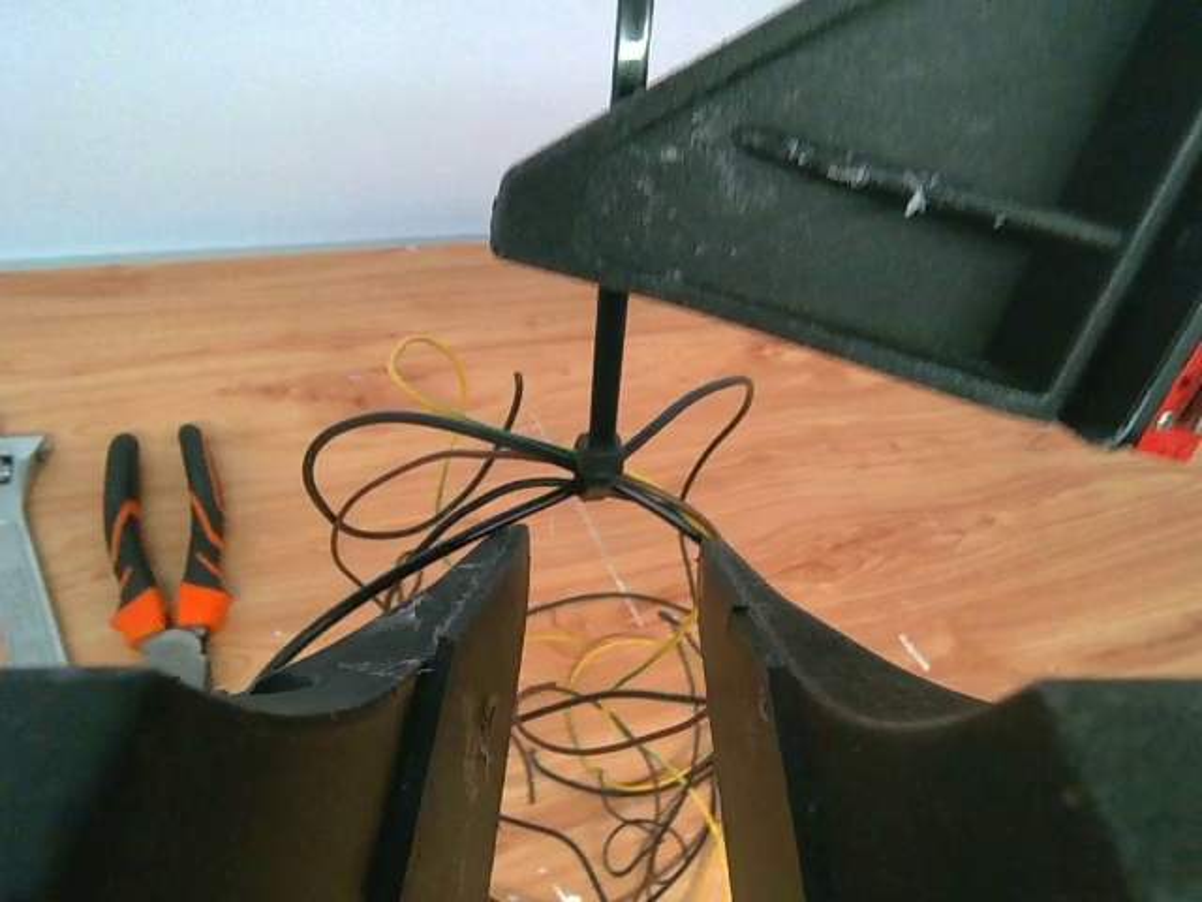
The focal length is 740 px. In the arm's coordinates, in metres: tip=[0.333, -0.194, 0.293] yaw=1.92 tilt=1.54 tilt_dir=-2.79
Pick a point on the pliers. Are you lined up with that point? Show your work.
Pliers: pixel (173, 647)
Spot straight below the gripper: (608, 549)
Offset right in the picture ≈ -0.189 m
Offset up in the picture ≈ 0.069 m, after correcting for the viewing angle (in raw pixels, the point is below the landing spot)
Picture right, in the arm's axes = (cos(yaw), sin(yaw)) = (cos(1.92), sin(1.92)) = (-0.342, 0.940)
Picture up, in the arm's axes = (-sin(yaw), cos(yaw)) = (-0.940, -0.342)
Move = offset right * picture right + offset up * picture up = -0.189 * (-0.342, 0.940) + 0.069 * (-0.940, -0.342) = (0.000, -0.201) m
New position = tip + move = (0.333, -0.194) + (0.000, -0.201) = (0.333, -0.395) m
Distance to move = sqrt(0.000^2 + (-0.201)^2) = 0.201 m
Lined up (within 0.02 m)? 0.201 >= 0.02, so no
